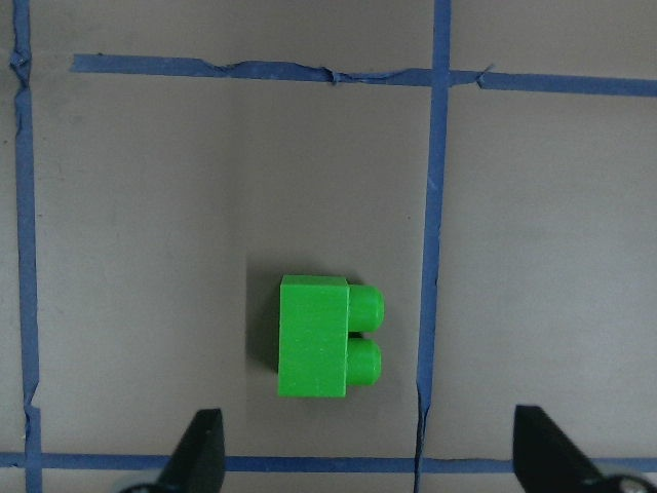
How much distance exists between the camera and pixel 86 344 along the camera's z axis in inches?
11.45

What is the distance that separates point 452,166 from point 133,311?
0.211 metres

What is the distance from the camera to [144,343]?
0.958ft

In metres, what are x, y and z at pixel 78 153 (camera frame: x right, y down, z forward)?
(-0.147, -0.054, 0.277)

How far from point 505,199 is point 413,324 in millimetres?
94

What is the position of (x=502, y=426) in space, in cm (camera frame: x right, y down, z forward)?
(11.1, 11.6, 30.7)

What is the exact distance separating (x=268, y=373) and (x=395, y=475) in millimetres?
107

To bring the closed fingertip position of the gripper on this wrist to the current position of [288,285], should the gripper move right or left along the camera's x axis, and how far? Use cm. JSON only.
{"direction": "left", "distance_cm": 3.4}

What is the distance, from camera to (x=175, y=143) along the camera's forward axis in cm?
27.8

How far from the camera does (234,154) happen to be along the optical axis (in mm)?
280

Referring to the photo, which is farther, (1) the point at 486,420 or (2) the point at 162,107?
(1) the point at 486,420

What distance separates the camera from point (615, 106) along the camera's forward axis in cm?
28.5

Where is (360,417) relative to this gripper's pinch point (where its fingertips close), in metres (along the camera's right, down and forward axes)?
(0.007, 0.051, 0.142)

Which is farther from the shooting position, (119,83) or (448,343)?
(448,343)

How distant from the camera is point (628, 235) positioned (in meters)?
0.295

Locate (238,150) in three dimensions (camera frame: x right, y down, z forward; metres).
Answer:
(-0.054, -0.056, 0.280)

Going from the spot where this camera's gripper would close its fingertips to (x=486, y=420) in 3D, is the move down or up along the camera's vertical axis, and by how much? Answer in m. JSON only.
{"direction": "down", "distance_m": 0.054}

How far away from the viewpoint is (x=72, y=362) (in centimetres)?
29.2

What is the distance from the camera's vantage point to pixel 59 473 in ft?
0.985

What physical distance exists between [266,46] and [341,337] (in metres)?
0.170

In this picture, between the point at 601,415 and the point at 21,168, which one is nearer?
the point at 21,168

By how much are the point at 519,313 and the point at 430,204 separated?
0.089 m

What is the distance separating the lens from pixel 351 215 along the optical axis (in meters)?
0.287

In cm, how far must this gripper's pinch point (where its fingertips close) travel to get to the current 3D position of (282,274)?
14.2

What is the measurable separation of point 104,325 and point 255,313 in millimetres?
92
